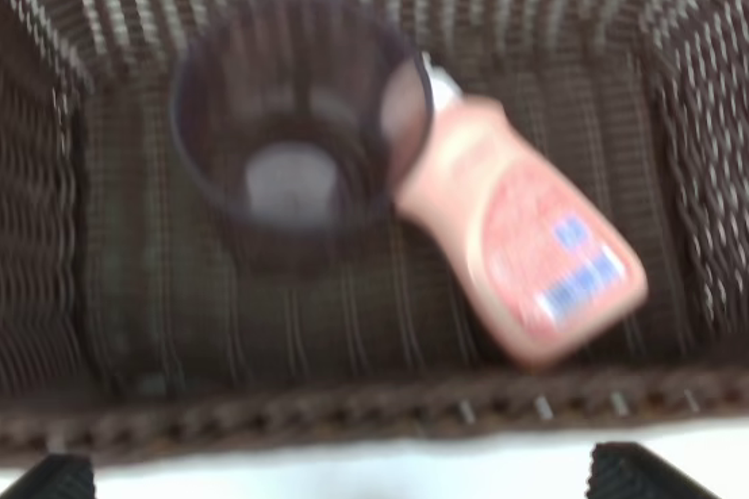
* **forward reach from fingertips to the dark brown wicker basket located at (7, 202):** 154 millimeters
* **the pink white-capped bottle located at (519, 233) lateral offset from jaws:** right 58 millimeters
* **up-down alignment to the translucent purple-brown cup located at (296, 121), tool frame:** up 5 millimeters
* **fingertip plane to the translucent purple-brown cup located at (296, 121):** 212 millimeters
* **side shift to align with the translucent purple-brown cup located at (296, 121):** left 13 millimeters
* **the dark brown wicker basket located at (7, 202) left or right of hand:** left
